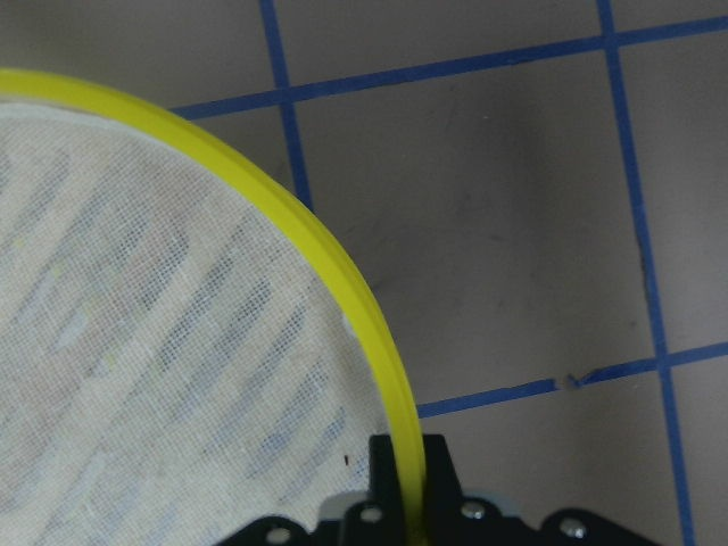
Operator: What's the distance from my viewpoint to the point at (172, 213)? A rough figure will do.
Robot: roughly 15 cm
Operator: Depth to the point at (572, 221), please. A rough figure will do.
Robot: roughly 38 cm
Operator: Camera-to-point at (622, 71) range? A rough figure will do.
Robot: roughly 38 cm
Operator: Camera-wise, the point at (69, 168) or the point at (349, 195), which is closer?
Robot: the point at (69, 168)
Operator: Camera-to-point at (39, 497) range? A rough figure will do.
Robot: roughly 17 cm
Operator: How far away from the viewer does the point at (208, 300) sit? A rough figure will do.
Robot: roughly 15 cm
